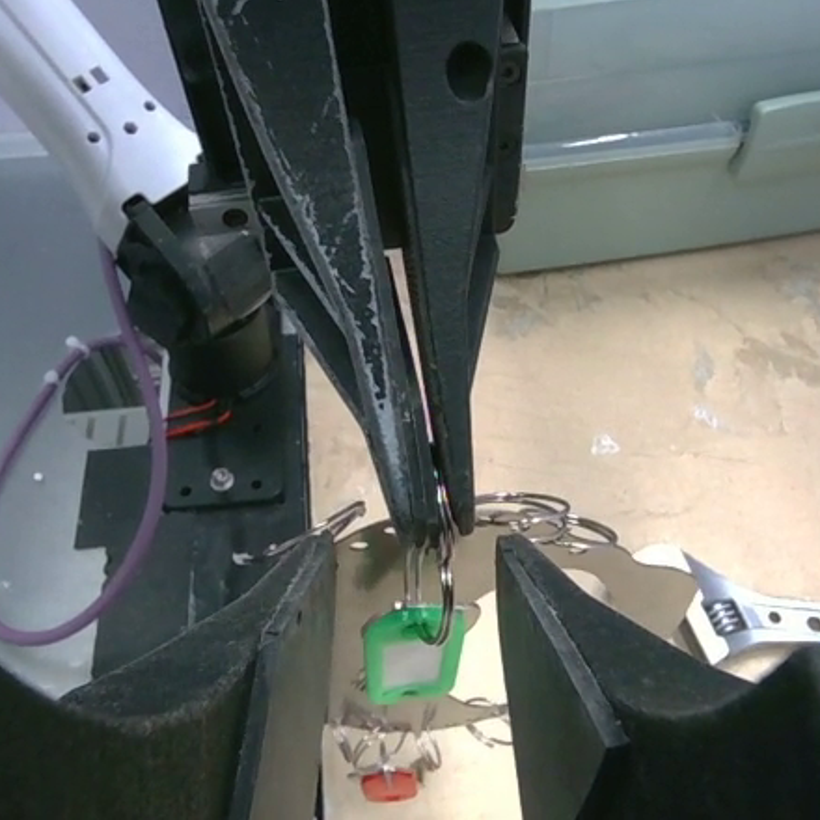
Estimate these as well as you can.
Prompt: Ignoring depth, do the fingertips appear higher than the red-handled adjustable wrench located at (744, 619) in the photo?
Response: yes

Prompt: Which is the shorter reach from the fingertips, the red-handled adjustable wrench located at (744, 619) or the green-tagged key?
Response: green-tagged key

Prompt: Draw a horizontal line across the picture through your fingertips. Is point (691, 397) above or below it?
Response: above

